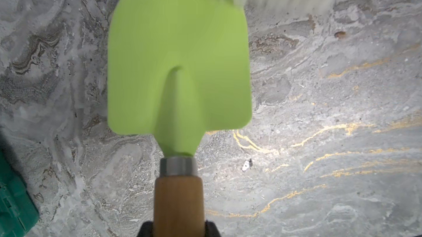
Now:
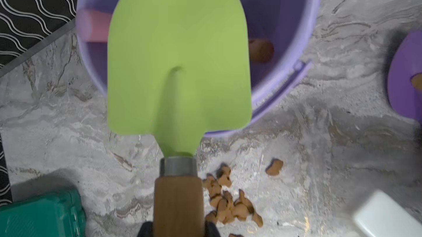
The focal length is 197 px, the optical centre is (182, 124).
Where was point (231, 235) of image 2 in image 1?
hidden
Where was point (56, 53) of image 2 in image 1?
out of view
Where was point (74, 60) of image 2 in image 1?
out of view
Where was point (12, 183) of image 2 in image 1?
out of view
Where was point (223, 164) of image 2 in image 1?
out of view
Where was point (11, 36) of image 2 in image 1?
out of view
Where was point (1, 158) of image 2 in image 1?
out of view
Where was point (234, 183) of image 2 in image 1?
out of view
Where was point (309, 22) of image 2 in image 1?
out of view
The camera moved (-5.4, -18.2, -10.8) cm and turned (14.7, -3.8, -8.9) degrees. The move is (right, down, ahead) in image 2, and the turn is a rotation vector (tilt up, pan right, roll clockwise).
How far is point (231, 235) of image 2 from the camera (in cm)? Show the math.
Same point in image 1: hidden, so can't triangulate
Depth by eye ≈ 30.5 cm
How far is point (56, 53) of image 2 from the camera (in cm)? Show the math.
Same point in image 1: out of view, so can't triangulate
Depth by eye ≈ 42.7 cm
